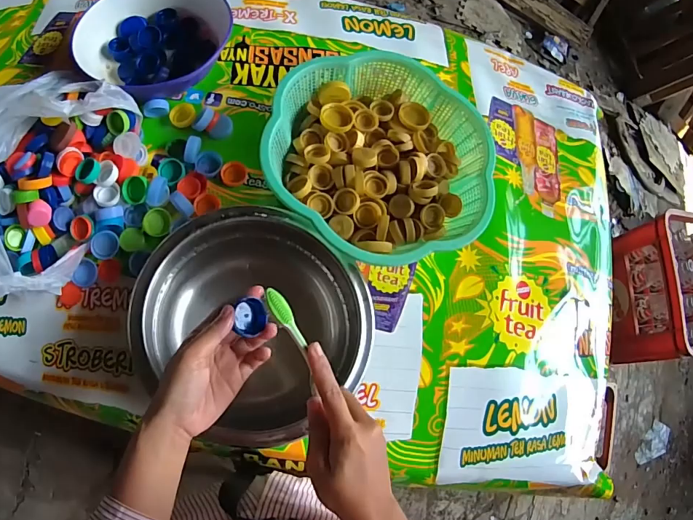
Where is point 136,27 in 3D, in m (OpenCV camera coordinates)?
(-0.274, -0.329, 0.511)

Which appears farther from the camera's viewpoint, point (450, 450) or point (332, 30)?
point (332, 30)

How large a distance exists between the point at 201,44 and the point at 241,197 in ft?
0.783

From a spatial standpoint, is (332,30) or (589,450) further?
(332,30)

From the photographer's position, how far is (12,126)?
0.394 meters

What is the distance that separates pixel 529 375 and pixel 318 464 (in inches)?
12.96

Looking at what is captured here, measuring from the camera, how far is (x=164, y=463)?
300 millimetres

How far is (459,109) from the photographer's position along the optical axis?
52.2 centimetres

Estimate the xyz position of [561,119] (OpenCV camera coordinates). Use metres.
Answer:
(0.367, -0.236, 0.666)

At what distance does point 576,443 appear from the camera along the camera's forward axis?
1.705 feet

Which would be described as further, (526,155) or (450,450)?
(526,155)

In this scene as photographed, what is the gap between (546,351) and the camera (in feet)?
1.764

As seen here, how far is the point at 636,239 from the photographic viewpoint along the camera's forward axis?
78.4 cm

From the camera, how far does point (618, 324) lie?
0.824m

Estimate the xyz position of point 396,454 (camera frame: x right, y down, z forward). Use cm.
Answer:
(6.1, 21.6, 47.1)

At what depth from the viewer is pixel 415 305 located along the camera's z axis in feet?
1.694

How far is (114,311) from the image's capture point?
443 millimetres

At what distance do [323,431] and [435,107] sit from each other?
1.341 feet

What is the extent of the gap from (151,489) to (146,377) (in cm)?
11.3

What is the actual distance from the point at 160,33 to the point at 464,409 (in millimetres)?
624

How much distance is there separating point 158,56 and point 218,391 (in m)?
0.438
